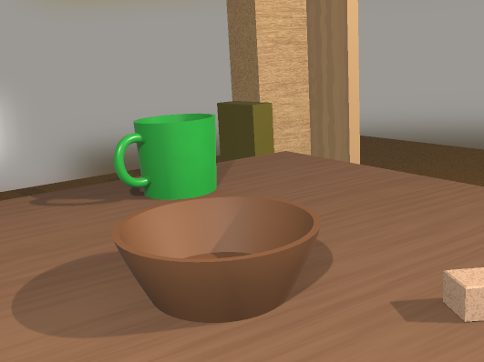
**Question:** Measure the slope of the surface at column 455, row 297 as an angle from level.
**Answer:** 90 deg

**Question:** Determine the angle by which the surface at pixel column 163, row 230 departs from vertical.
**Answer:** 24 deg

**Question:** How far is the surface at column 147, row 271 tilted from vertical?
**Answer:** 22 deg

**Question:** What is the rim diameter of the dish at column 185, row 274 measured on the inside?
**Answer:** 0.116 metres

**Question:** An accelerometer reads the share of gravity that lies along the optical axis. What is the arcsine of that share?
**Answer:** 13 deg

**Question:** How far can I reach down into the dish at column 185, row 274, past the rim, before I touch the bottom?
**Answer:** 0.035 metres

